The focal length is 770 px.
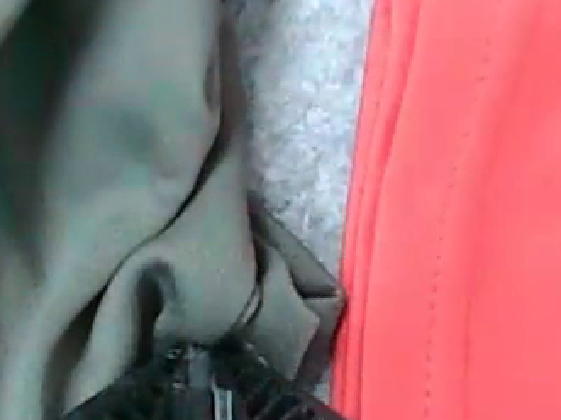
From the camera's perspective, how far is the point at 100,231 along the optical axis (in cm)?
10.8

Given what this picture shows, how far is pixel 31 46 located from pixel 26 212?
2.4 centimetres

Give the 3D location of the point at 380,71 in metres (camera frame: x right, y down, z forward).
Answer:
(0.015, -0.021, 0.117)

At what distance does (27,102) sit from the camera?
10.9 centimetres

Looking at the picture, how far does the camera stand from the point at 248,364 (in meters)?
0.113

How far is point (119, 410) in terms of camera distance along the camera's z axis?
0.338 feet

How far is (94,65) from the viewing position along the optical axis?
0.107 m

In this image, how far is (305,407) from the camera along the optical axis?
10.5 cm

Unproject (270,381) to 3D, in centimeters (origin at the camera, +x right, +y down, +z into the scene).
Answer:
(-0.1, 2.5, 11.1)

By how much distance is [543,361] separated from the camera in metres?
0.123

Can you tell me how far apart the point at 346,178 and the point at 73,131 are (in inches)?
1.65

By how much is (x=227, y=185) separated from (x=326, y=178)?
1.7cm

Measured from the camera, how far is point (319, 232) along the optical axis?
12.1 centimetres

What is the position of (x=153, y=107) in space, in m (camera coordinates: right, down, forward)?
(-0.017, -0.014, 0.106)

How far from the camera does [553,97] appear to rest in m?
0.119

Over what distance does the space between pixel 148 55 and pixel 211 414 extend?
52 millimetres
